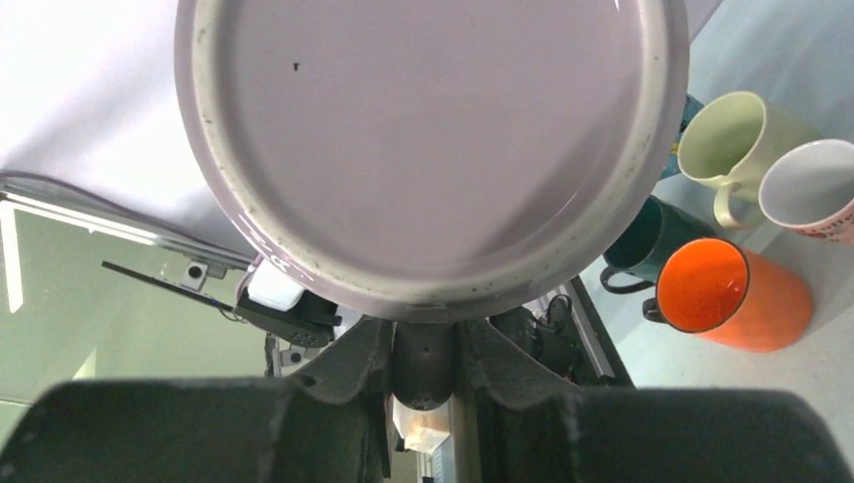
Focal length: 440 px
Would the orange cup make it through a 10 centimeters-wide passage? Format: JSON
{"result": true}
From the camera, how far is the orange cup in centimetres? Format: JSON
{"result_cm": 33.5}
what is distance between the handle located at x=609, y=272 and the orange cup located at x=742, y=299
Use centimetres. Format: JSON
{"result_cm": 17.1}
What's the depth to the handle located at x=609, y=272 in centimetres? Format: JSON
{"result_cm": 50.3}
